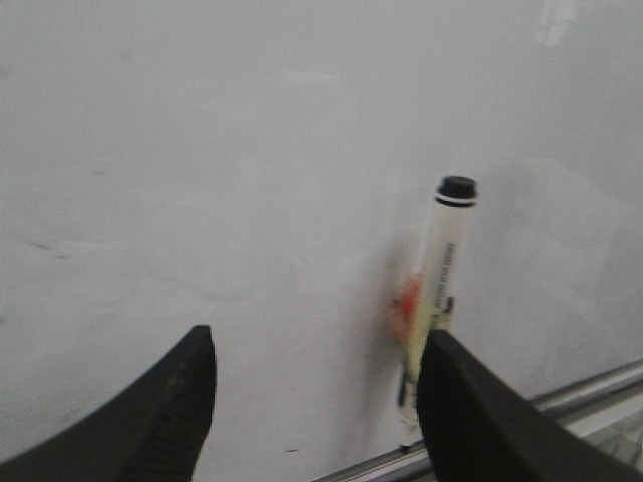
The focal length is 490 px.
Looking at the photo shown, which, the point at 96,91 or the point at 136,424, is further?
the point at 96,91

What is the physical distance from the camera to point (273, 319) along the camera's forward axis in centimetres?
19.5

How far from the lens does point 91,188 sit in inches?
5.77

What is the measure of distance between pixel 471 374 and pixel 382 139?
0.370 ft

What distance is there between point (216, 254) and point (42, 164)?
60 mm

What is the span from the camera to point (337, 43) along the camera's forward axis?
165mm

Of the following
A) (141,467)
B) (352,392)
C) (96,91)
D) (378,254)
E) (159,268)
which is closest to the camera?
(141,467)

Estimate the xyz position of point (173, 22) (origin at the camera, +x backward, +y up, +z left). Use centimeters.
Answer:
(-14.1, 5.6, 4.2)

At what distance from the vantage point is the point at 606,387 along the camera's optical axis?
35.0cm

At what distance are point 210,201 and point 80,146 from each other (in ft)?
0.136

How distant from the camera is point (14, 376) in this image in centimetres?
15.6

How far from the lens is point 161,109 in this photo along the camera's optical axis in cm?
14.7

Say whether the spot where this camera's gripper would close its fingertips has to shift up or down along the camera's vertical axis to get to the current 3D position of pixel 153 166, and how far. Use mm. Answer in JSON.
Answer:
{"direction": "up", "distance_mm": 50}

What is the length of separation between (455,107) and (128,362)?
15.5 centimetres

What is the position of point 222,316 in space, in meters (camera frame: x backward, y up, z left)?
(-0.183, -0.035, 0.037)

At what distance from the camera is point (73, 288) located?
15.4 centimetres

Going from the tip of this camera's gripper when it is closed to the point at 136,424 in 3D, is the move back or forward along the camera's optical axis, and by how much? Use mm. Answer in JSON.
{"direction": "back", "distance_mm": 44}

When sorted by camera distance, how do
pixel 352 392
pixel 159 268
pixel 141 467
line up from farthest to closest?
1. pixel 352 392
2. pixel 159 268
3. pixel 141 467

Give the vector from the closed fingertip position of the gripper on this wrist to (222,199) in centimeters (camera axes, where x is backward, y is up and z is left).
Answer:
(-5.0, 4.0, 3.3)

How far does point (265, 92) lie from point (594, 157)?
181 mm

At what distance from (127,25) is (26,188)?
53 millimetres

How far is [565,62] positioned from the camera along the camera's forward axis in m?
0.218

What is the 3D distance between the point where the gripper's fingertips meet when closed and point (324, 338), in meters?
0.096

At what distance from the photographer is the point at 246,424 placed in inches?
8.21

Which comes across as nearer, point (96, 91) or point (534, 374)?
point (96, 91)

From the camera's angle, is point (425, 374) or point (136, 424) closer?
point (136, 424)

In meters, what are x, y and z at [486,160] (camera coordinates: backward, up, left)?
(-0.218, 0.027, -0.072)
